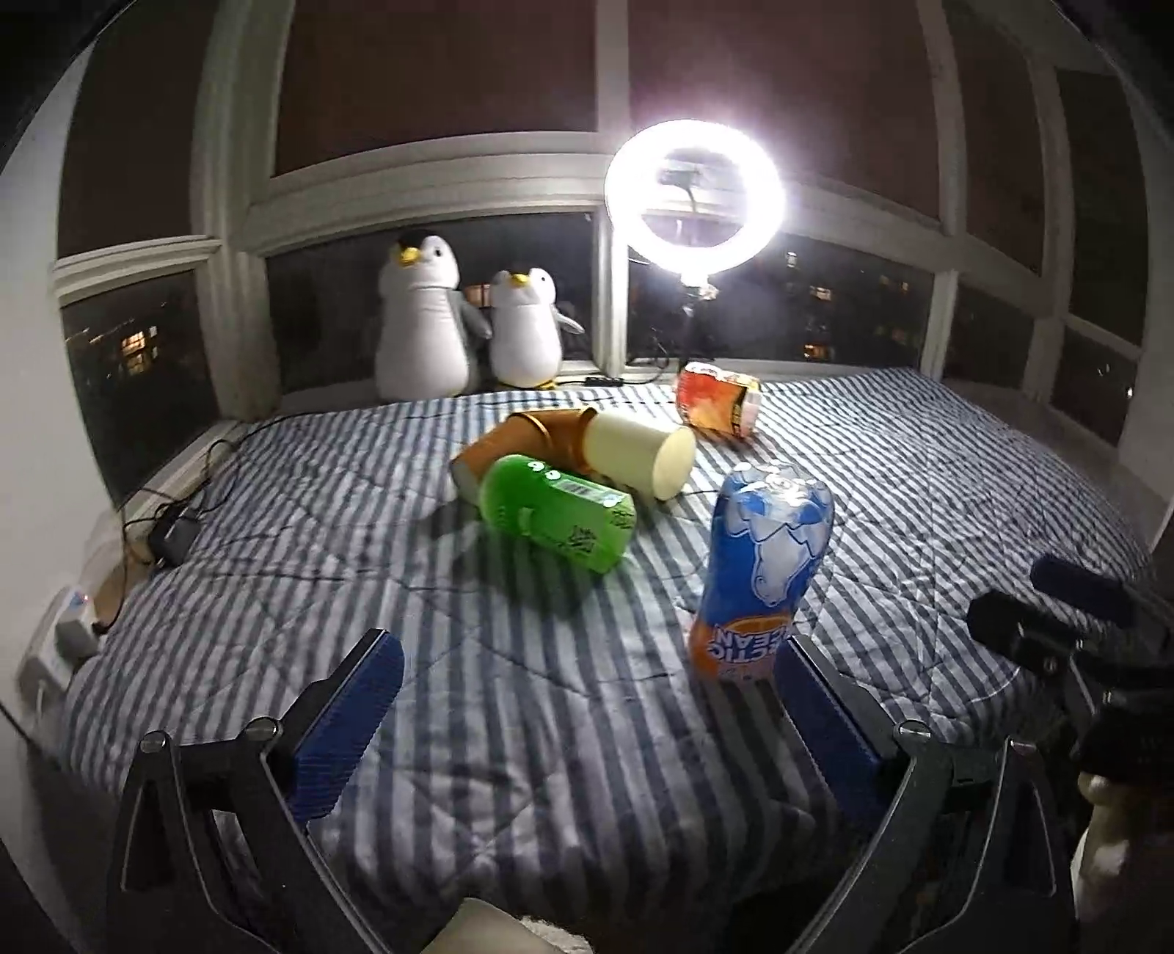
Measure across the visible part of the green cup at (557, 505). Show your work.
Actual span ≈ 6.0 cm
Edges: (540, 545), (571, 474)
Span in pixels = √((571 - 540)² + (545 - 474)²) = 77 px
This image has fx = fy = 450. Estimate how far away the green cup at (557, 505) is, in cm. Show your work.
Distance = focal length × actual span / span in pixels = 450 × 6.0 / 77 = 35.1 cm
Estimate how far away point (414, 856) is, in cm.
16.0
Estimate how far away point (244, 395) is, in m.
0.67
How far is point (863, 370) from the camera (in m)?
0.92
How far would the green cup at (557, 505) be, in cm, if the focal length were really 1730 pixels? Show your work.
Distance = focal length × actual span / span in pixels = 1730 × 6.0 / 77 = 134.8 cm
